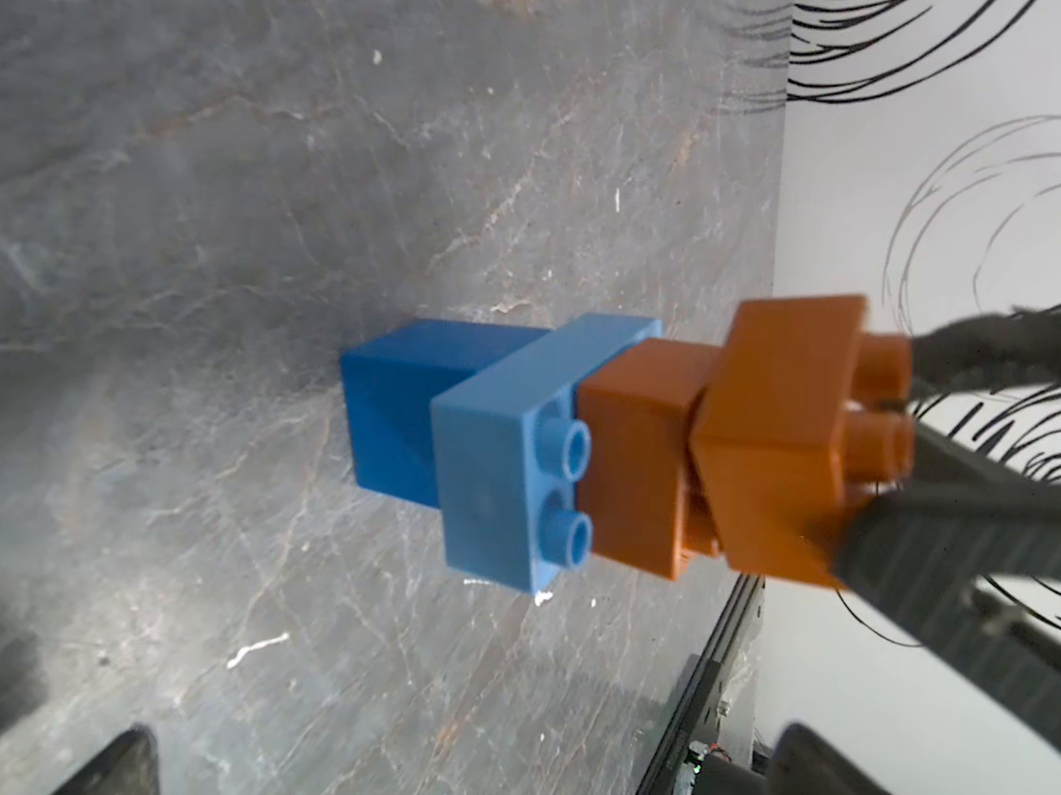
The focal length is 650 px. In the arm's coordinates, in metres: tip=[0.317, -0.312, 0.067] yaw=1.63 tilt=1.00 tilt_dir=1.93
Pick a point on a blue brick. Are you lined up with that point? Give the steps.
Blue brick: at (512, 443)
Going straight down, the gripper lands at: (213, 627)
Gap right in the image ≈ 0.019 m
Gap up in the image ≈ 0.039 m
Image right, in the arm's axes = (cos(yaw), sin(yaw)) = (cos(1.63), sin(1.63)) = (-0.059, 0.998)
Image up, in the arm's axes = (-sin(yaw), cos(yaw)) = (-0.998, -0.059)
Move = gap right × image right + gap up × image up = 0.019 × (-0.059, 0.998) + 0.039 × (-0.998, -0.059) = (-0.040, 0.017) m
New position = tip + move = (0.317, -0.312) + (-0.040, 0.017) = (0.277, -0.295) m
Length of the move = √((-0.040)² + 0.017²) = 0.043 m
Lined up (within 0.02 m)? 0.043 ≥ 0.02, so no
